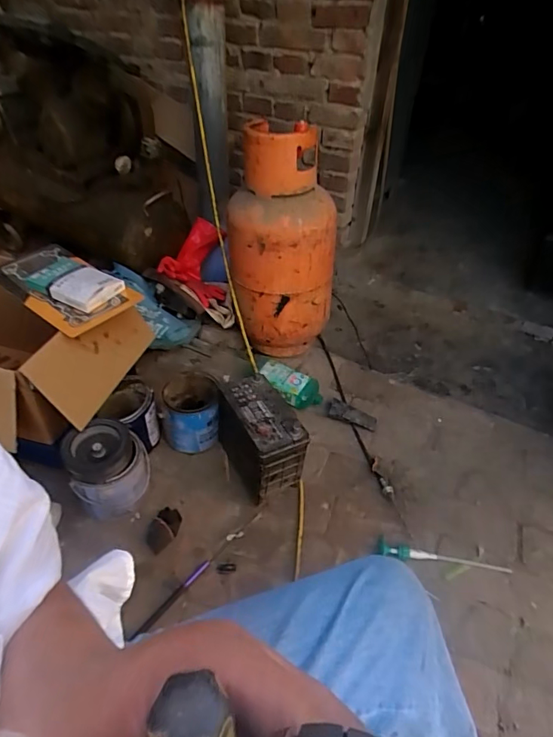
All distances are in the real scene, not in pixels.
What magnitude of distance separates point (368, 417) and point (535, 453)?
44.5cm

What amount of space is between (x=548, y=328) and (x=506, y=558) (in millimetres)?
784

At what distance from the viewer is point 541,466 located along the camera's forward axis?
1164 mm

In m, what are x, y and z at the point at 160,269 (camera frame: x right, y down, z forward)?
(-0.385, -0.331, 1.496)

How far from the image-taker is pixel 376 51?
1004 millimetres

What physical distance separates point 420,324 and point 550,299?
418 millimetres

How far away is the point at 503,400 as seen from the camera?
132.6cm

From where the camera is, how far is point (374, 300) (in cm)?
166.1

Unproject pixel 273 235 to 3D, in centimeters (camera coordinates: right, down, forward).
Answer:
(-0.7, -34.3, 115.9)

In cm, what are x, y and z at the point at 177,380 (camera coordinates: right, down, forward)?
(-26.5, 3.1, 120.4)

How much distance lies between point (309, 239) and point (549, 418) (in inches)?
33.38

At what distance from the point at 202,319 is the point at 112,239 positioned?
43.2 centimetres

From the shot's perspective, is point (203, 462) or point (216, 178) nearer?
point (203, 462)

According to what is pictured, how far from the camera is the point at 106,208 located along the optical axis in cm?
149.4

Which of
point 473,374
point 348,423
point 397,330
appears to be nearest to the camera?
point 348,423

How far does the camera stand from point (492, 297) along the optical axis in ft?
5.105

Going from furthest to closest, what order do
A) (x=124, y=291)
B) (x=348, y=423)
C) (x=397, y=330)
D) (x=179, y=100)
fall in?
(x=179, y=100), (x=397, y=330), (x=348, y=423), (x=124, y=291)

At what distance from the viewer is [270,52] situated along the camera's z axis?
4.885ft

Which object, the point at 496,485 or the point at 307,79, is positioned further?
the point at 307,79

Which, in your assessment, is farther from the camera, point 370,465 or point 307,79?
point 307,79

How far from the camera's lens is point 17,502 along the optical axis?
25.3 centimetres

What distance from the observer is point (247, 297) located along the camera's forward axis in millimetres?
1315

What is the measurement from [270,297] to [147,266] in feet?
1.712
